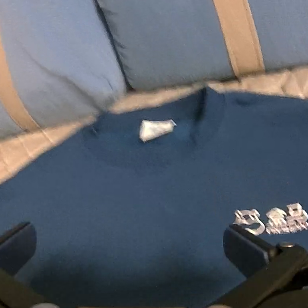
Estimate the camera's range to the point at 214,46.
0.376m

What depth does the camera see the white chest logo located at 272,220 at?
0.233m

Tell me how far into the scene the point at 1,214 sits, measured from the camera.
0.370m

More than 0.2m between the camera and the dark blue sweatshirt located at 173,188? True or false?
True

how far away is the point at 17,0 from the camera in this shot
0.407m

Guess how far the point at 71,191 is from the lens.
0.357m

Does the point at 205,147 sit beyond the 0.5m mark from the camera? True or false?
False

